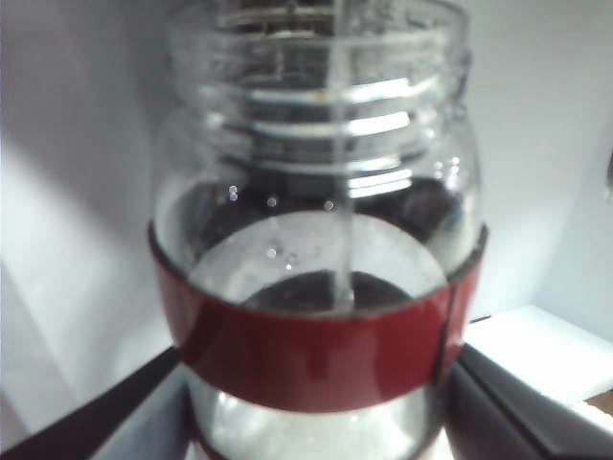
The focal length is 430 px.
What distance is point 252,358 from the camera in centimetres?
5.1

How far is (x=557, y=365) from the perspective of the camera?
22.7 centimetres

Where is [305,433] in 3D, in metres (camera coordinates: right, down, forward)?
(-0.001, 0.027, 0.057)

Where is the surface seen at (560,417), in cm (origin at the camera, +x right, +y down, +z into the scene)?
(2.6, 2.0, 4.7)

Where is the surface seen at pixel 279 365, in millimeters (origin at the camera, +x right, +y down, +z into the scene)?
(-4, 16, 50)

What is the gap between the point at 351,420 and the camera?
5.8cm

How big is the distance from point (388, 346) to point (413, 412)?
15mm

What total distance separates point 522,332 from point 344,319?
230mm

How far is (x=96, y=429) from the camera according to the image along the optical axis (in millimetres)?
44

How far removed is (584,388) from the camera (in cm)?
21.8

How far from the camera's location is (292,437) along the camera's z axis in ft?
0.19

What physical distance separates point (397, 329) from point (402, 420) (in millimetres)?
17

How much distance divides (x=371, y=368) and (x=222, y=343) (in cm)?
1.8

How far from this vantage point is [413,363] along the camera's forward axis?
0.05 m

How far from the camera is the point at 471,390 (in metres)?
0.06

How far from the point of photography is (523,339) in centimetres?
23.9
